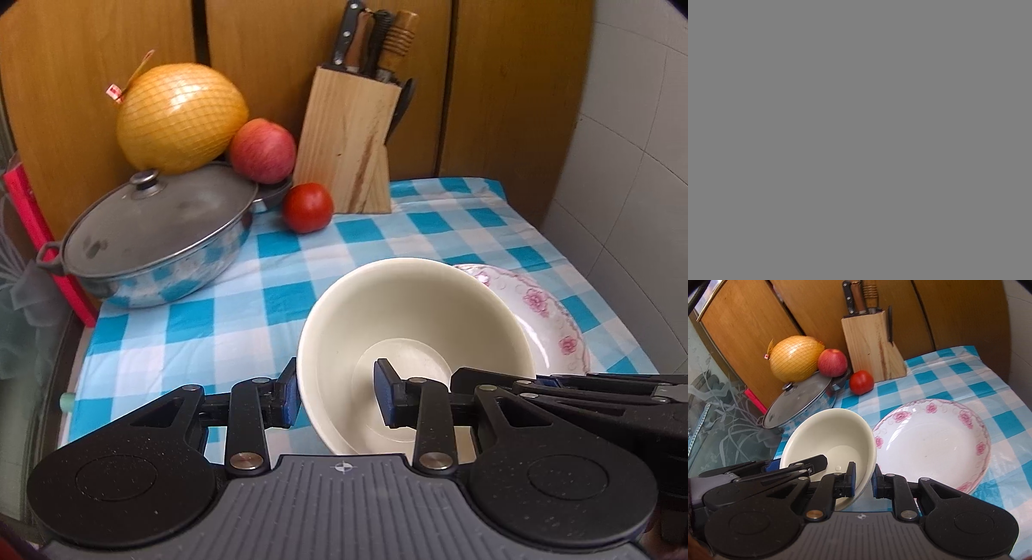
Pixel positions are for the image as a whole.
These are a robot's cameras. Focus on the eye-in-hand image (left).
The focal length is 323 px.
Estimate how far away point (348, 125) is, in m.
0.375
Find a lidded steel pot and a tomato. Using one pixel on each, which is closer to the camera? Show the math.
Lidded steel pot: pixel (154, 236), depth ≈ 26.9 cm
Tomato: pixel (307, 207), depth ≈ 39.2 cm
Comparison: 26.9 < 39.2
Closer: lidded steel pot
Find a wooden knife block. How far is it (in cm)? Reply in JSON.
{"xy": [349, 146], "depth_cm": 39.4}
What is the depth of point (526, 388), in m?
0.117
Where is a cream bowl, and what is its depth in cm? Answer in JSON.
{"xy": [413, 318], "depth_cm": 17.7}
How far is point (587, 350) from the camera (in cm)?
22.4
